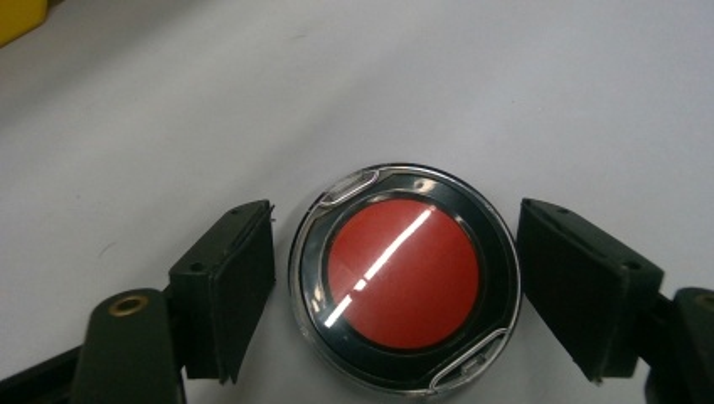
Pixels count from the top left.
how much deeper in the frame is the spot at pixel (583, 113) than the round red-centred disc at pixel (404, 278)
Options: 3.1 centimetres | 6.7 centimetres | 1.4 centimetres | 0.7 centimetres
3.1 centimetres
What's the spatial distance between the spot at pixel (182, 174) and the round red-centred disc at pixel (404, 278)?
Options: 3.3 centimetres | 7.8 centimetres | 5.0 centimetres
7.8 centimetres
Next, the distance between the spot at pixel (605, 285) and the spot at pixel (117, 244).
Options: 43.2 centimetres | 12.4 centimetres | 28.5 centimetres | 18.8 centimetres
12.4 centimetres
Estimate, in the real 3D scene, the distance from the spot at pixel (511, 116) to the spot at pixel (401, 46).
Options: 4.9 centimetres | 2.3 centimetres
4.9 centimetres
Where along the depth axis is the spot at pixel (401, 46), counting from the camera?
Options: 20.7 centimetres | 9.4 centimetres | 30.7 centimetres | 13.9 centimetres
13.9 centimetres
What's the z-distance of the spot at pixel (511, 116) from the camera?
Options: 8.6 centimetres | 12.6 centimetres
12.6 centimetres
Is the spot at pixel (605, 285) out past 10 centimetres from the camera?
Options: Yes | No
No
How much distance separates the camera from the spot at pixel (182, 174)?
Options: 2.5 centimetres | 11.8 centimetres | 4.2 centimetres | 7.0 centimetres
11.8 centimetres
